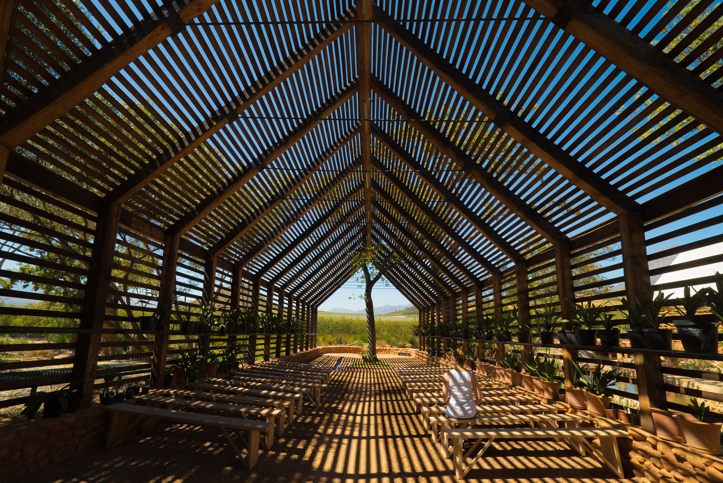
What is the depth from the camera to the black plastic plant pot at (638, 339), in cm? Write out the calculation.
Edge pixels: (627, 329), (647, 347)
True size across the view ≈ 29.8 cm
Apparent size = √((647 − 627)² + (347 − 329)²) = 27 px
Focal length ≈ 350 px
Depth = focal length × true size ÷ apparent size = 350 × 29.8 ÷ 27 = 386.3 cm
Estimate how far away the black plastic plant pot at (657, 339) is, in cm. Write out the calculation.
Edge pixels: (645, 339), (672, 339)
True size across the view ≈ 27.2 cm
Apparent size = 672 − 645 = 27 px
Depth = focal length × true size ÷ apparent size = 350 × 27.2 ÷ 27 = 352.6 cm
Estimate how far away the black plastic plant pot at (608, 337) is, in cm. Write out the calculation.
Edge pixels: (598, 336), (619, 336)
True size across the view ≈ 27.3 cm
Apparent size = 619 − 598 = 21 px
Depth = focal length × true size ÷ apparent size = 350 × 27.3 ÷ 21 = 455.0 cm
